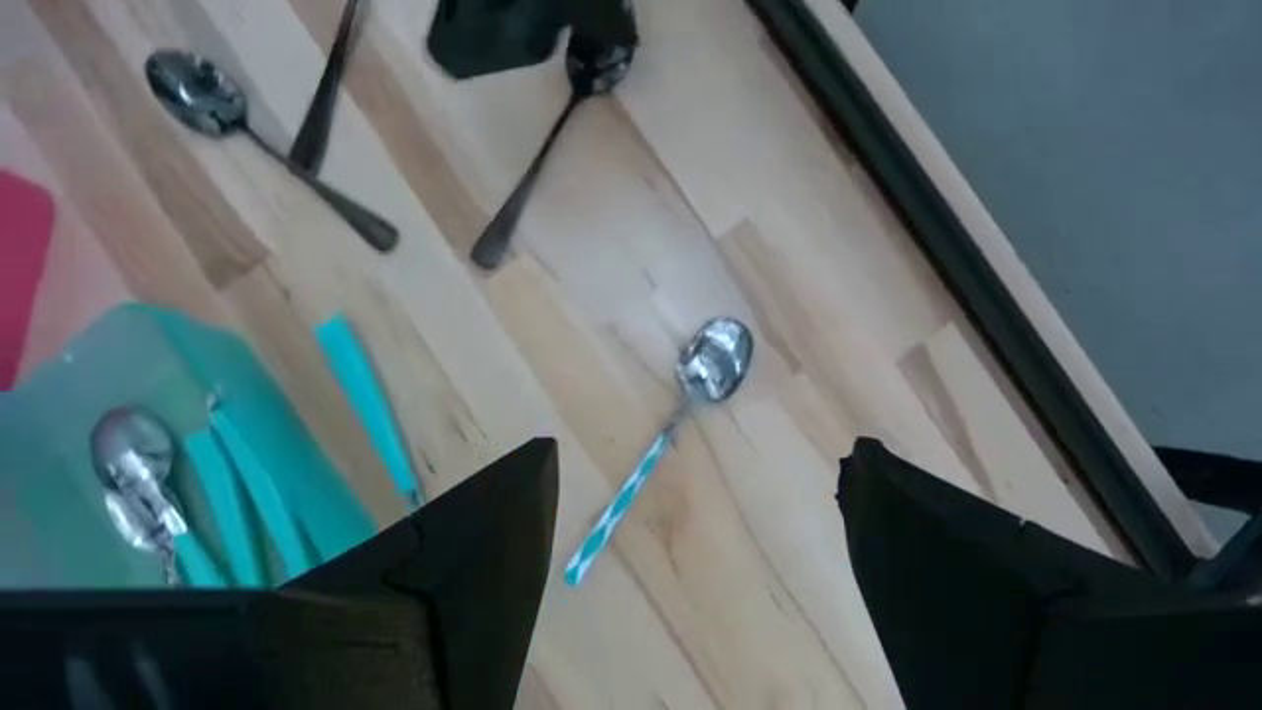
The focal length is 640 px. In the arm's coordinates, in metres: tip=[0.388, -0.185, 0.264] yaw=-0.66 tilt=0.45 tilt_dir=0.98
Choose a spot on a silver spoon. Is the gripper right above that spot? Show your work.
Silver spoon: at (200, 95)
Going straight down, the gripper lands at: (673, 432)
Gap right in the image ~ -0.276 m
Gap up in the image ~ 0.194 m
Image right, in the arm's axes = (cos(yaw), sin(yaw)) = (cos(-0.66), sin(-0.66)) = (0.790, -0.613)
Image up, in the arm's axes = (-sin(yaw), cos(yaw)) = (0.613, 0.790)
Move = gap right * image right + gap up * image up = -0.276 * (0.790, -0.613) + 0.194 * (0.613, 0.790) = (-0.099, 0.322) m
New position = tip + move = (0.388, -0.185) + (-0.099, 0.322) = (0.289, 0.137) m
Length of the move = sqrt((-0.099)**2 + 0.322**2) = 0.337 m
Lined up (within 0.02 m)? 0.337 >= 0.02, so no
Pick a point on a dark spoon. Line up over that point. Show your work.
Dark spoon: at (598, 60)
Going straight down, the gripper lands at: (673, 432)
Gap right in the image ~ -0.043 m
Gap up in the image ~ 0.210 m
Image right, in the arm's axes = (cos(yaw), sin(yaw)) = (cos(-0.66), sin(-0.66)) = (0.790, -0.613)
Image up, in the arm's axes = (-sin(yaw), cos(yaw)) = (0.613, 0.790)
Move = gap right * image right + gap up * image up = -0.043 * (0.790, -0.613) + 0.210 * (0.613, 0.790) = (0.095, 0.192) m
New position = tip + move = (0.388, -0.185) + (0.095, 0.192) = (0.483, 0.007) m
Length of the move = sqrt(0.095**2 + 0.192**2) = 0.214 m
Already lined up (within 0.02 m)? 0.214 >= 0.02, so no
